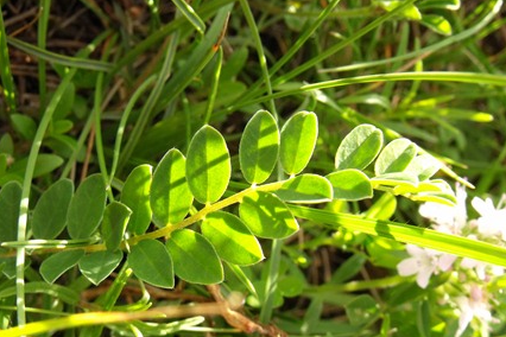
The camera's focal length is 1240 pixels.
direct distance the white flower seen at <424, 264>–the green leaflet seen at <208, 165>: 1.7 in
